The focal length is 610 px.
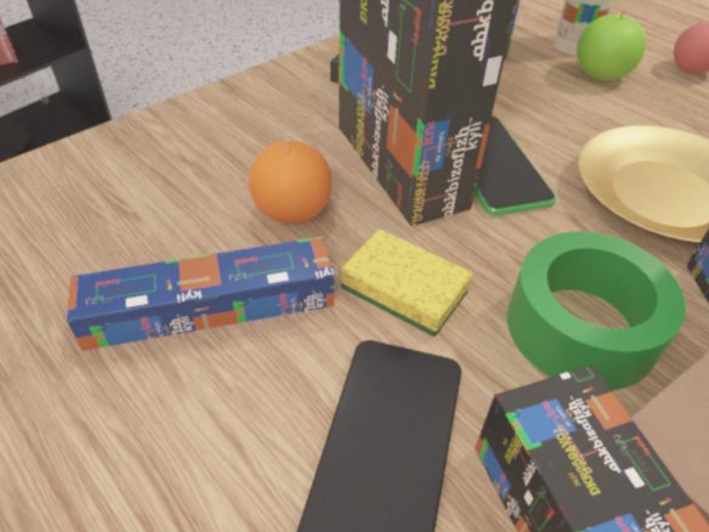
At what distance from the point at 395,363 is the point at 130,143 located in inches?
14.52

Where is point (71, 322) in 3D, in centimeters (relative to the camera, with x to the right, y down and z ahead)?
(-19.4, 3.9, 41.4)

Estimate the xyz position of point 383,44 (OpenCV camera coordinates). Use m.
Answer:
(0.023, -0.177, 0.487)

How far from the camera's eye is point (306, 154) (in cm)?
50.0

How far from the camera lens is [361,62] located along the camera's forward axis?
0.537 m

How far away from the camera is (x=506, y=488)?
0.358 m

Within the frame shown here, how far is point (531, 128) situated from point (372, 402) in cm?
38.4

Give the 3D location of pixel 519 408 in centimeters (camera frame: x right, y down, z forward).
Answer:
(9.2, 8.0, 33.8)

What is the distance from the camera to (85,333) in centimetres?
42.5

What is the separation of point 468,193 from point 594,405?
24.5 centimetres

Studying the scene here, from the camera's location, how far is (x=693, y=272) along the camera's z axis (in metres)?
0.502

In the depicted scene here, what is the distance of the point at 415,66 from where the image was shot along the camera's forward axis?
0.447m

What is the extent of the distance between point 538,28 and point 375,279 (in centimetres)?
52.9

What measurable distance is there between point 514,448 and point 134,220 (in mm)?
374

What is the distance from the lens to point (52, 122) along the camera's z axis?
6.714ft

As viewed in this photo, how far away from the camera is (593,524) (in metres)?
0.295

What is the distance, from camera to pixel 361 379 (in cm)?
41.8
